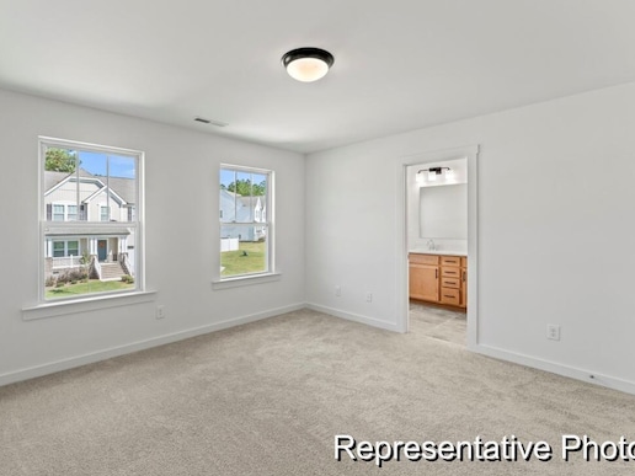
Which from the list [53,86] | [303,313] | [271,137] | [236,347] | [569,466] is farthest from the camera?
[303,313]

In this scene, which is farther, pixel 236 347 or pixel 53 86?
pixel 236 347

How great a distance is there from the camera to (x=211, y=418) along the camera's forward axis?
2308 millimetres

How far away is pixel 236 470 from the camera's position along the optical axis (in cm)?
183

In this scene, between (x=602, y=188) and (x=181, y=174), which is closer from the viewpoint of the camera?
(x=602, y=188)

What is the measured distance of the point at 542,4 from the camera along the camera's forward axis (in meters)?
1.90

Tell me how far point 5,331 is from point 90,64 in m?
2.25

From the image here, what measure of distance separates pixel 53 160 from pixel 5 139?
39 cm

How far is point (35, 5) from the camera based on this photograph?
1.70 meters

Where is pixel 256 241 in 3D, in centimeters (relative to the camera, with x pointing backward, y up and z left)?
(-493, -5, 88)

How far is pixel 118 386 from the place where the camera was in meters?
2.71

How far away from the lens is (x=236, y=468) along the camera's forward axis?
1.85 m

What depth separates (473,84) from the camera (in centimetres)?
290

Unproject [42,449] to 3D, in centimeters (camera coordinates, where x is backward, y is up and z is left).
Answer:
(-190, -123, 160)

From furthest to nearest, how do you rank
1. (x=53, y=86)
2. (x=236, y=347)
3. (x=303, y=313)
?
(x=303, y=313)
(x=236, y=347)
(x=53, y=86)

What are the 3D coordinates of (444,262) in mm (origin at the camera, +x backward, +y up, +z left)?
(-5612, -382, -1931)

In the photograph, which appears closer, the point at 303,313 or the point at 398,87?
the point at 398,87

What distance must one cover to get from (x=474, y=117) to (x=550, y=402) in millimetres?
2631

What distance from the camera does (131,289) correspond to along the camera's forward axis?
3.58 m

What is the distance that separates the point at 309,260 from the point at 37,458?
3987 mm

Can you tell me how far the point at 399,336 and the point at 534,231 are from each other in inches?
70.3

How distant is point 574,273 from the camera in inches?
126

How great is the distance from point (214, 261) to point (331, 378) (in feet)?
6.77
